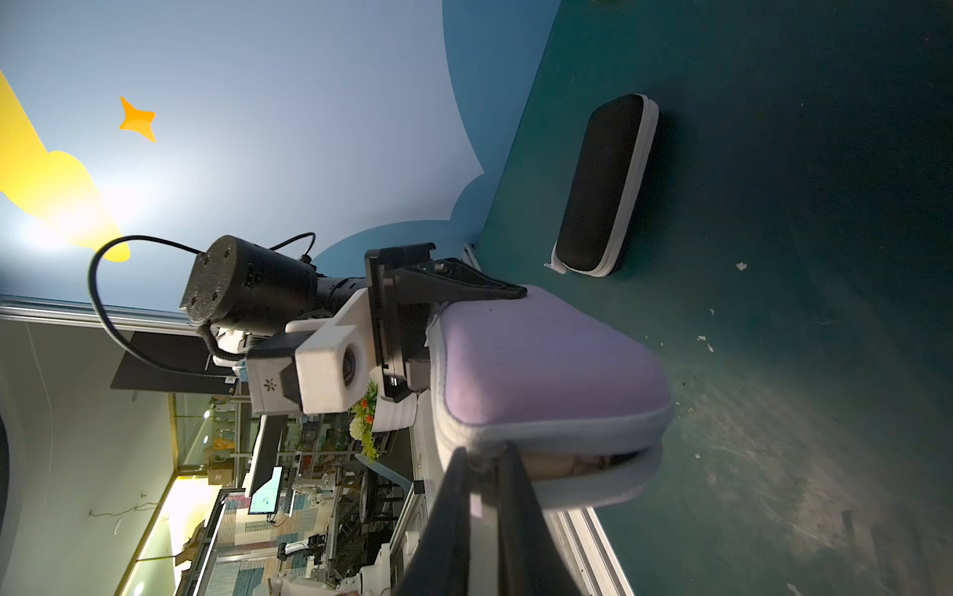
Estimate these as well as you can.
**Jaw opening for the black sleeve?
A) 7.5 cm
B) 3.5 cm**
A) 7.5 cm

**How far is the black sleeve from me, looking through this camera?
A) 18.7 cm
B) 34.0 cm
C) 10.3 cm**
B) 34.0 cm

